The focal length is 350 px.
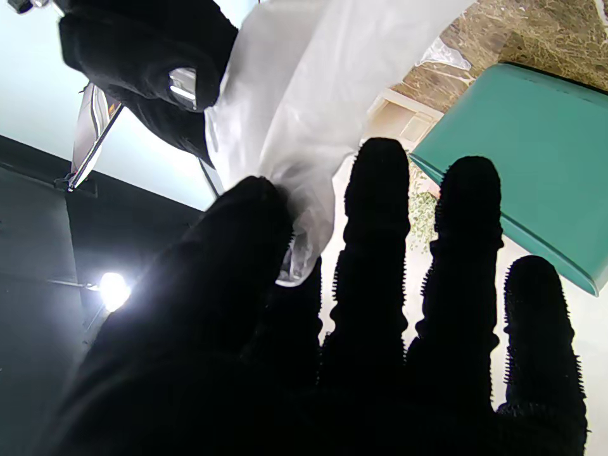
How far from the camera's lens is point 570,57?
0.939 ft

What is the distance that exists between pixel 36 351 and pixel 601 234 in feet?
9.041

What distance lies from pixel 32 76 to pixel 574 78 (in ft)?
9.716

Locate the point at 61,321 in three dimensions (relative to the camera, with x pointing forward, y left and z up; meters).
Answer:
(2.363, 1.545, -0.599)

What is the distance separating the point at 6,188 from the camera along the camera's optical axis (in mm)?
2680

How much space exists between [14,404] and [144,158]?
1.846 m

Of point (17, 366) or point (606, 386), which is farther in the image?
point (17, 366)

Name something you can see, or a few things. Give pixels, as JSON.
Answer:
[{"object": "glove sheet", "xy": [303, 107]}]

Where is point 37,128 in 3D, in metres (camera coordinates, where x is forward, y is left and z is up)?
(2.722, 1.927, 0.720)

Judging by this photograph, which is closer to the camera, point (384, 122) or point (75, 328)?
point (384, 122)

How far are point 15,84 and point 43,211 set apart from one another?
868 mm

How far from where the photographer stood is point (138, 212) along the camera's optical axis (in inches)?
129.04

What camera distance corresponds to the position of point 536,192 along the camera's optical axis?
0.986 feet

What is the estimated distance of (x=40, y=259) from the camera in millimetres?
2522

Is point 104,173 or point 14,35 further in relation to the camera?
point 104,173

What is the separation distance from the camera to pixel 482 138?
0.351m

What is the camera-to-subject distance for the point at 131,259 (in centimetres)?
301.7

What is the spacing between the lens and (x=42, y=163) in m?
2.923
